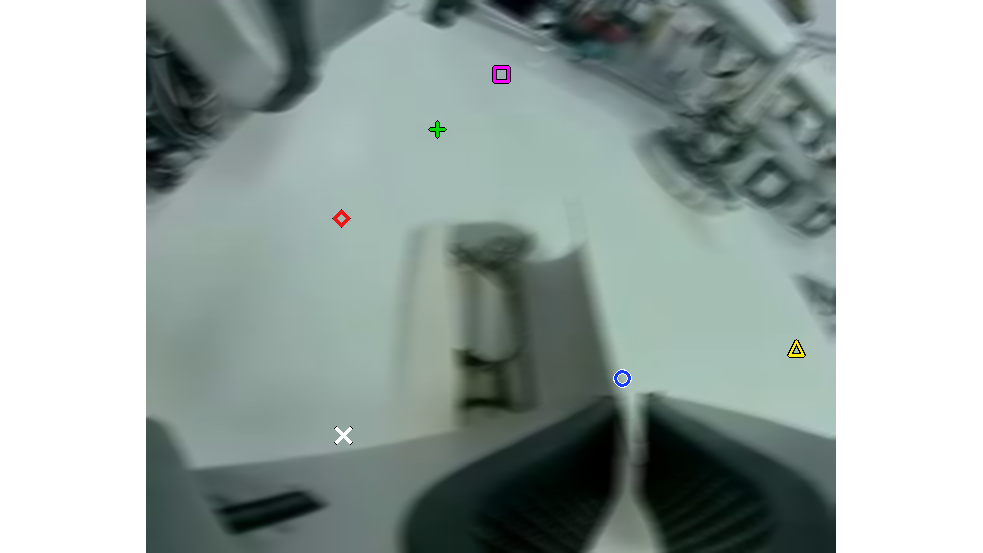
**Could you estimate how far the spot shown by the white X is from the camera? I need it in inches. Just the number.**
5.3

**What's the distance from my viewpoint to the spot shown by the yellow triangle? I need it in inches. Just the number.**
10.0

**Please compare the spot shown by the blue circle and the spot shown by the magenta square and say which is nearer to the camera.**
spot shown by the blue circle

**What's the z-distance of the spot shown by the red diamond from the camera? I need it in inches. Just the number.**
7.5

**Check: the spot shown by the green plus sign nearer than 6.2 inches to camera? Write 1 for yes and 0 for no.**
0

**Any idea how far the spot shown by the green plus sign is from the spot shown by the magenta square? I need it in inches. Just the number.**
6.4

